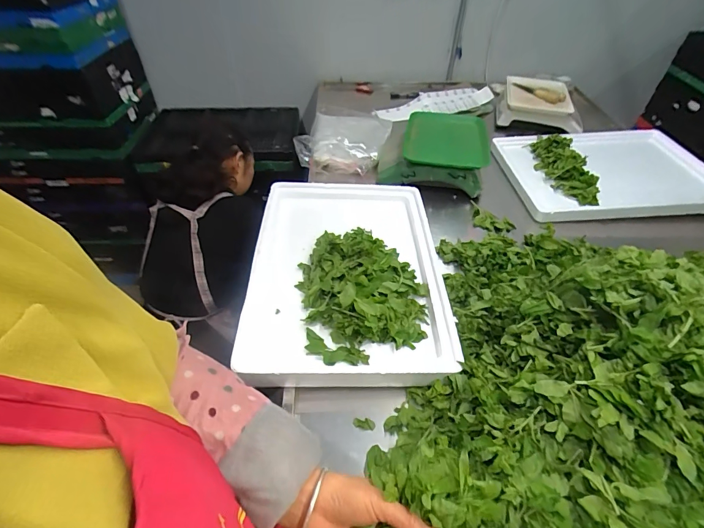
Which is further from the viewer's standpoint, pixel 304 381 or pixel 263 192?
pixel 263 192

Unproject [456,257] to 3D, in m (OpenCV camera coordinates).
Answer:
(0.233, -0.015, 0.820)

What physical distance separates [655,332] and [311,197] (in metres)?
0.689

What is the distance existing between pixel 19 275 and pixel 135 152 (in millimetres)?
1351

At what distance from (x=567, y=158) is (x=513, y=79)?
1.822ft

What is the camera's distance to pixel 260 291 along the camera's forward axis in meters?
0.698

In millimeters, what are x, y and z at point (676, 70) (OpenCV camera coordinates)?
(1373, -821, 1548)

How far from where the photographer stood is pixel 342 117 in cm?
122.3

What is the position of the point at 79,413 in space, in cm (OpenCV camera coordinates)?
(-13.0, 7.1, 17.6)

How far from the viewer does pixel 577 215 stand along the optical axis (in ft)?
3.002

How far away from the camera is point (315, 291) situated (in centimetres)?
67.2

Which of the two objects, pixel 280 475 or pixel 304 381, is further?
pixel 304 381

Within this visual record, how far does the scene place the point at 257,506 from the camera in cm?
33.0

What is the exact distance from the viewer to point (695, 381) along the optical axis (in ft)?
1.323

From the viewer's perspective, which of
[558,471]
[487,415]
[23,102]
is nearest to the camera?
[558,471]

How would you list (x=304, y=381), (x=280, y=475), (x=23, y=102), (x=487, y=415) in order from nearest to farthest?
(x=280, y=475)
(x=487, y=415)
(x=304, y=381)
(x=23, y=102)

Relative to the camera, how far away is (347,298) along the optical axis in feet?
2.021

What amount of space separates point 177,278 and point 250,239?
0.287 meters

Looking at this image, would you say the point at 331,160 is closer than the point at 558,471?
No

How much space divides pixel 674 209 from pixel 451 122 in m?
0.595

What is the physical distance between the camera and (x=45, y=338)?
0.176 meters

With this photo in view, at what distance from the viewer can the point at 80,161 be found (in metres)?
1.253

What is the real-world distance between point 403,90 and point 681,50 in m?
1.131
